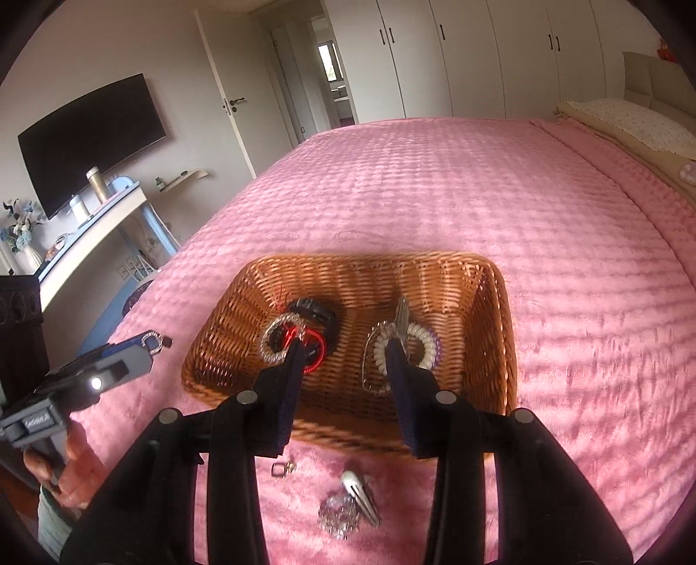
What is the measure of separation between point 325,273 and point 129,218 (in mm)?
1626

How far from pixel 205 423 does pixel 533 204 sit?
533mm

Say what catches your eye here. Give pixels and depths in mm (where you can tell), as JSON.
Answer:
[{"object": "crystal hair clip", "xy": [348, 504], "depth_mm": 158}, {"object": "white coiled bracelet", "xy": [418, 352]}, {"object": "wicker basket", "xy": [500, 313], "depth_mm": 191}, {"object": "desk", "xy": [87, 244]}, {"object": "small ring", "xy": [283, 468]}, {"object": "TV", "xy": [92, 139]}]

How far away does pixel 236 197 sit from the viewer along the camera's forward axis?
76.5 cm

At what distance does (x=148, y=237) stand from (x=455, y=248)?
1751mm

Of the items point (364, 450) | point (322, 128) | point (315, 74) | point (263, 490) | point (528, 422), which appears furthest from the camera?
point (322, 128)

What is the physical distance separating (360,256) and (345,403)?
152 mm

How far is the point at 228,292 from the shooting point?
29.2 cm

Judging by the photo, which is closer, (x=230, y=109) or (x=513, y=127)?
(x=513, y=127)

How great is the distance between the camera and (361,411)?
0.21 metres

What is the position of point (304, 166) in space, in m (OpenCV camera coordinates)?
(-0.136, -0.368, 0.787)

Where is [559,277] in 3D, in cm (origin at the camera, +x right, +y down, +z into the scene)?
(27.4, -0.7, 26.6)

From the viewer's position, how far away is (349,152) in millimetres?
801

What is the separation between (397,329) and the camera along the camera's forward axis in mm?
230

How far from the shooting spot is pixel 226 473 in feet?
0.16

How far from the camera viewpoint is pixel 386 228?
16.55 inches

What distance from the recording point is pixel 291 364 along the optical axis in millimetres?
104
